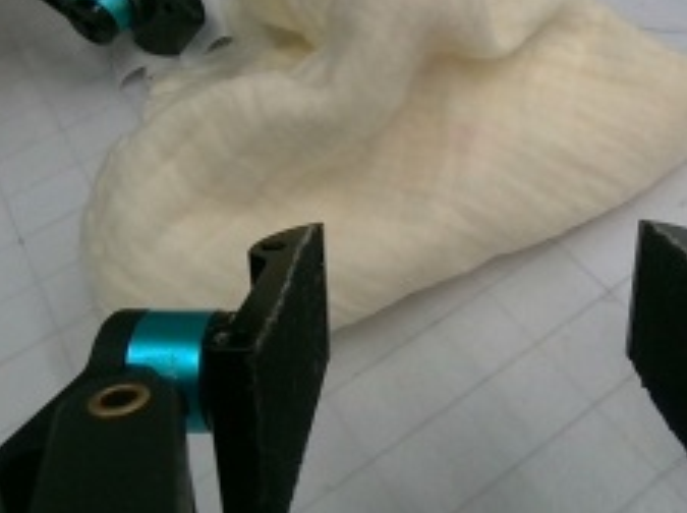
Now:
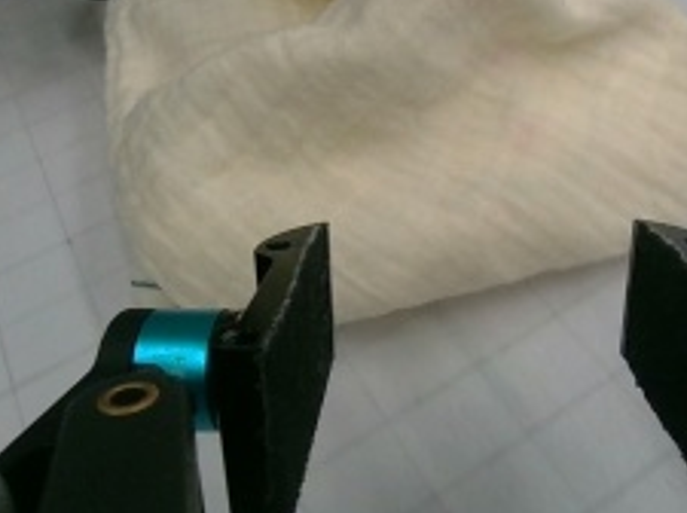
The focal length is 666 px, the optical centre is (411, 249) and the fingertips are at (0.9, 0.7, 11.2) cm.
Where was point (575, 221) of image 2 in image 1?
[519, 213]
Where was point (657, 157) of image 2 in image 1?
[586, 143]
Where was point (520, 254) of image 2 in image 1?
[475, 252]
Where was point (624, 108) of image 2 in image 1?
[550, 101]
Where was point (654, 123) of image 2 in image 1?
[579, 112]
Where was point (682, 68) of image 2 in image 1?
[598, 57]
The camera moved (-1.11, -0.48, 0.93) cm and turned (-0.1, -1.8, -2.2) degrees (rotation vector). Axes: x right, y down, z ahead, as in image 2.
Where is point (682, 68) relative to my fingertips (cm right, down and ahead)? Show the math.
Match in image 1: (598, 57)
Lens distortion: small
Without the rotation = (598, 57) rotated by (0.1, 1.8, 2.2) degrees = (628, 62)
Disparity in x = 628 − 682 = -54 px
Pixels from centre = 628 − 411 = 217 px
Depth = (focal length × move right − pixels from centre × move ahead) / disparity = (666 × (-1.11) − 217 × 0.93) / (-54) = (-739.26 − 201.81) / (-54) = -941.07 / (-54) = 17.4 cm
Right of the camera = (x − centre x) × depth / focal length = (682 − 411) × 17.4 / 666 = 7.1 cm
Down from the camera = (y − centre y) × depth / focal length = (68 − 249) × 17.4 / 666 = -4.7 cm
Offset = (right, down, depth) − fingertips = (7.1, -4.7, 17.4) − (0.9, 0.7, 11.2) = (6.2, -5.4, 6.2) cm
If I closed now, would that point be between the fingertips? no
